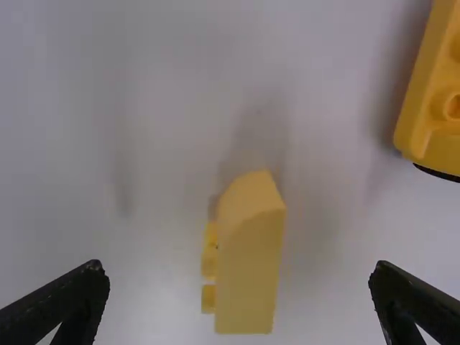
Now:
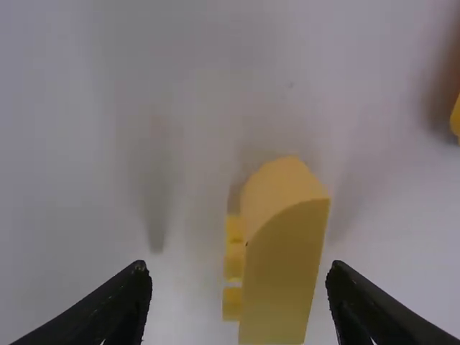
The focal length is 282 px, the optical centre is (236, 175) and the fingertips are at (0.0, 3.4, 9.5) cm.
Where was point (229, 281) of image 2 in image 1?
[207, 279]
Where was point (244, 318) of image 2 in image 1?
[219, 311]
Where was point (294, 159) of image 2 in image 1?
[263, 174]
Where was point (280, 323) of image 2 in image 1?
[250, 313]
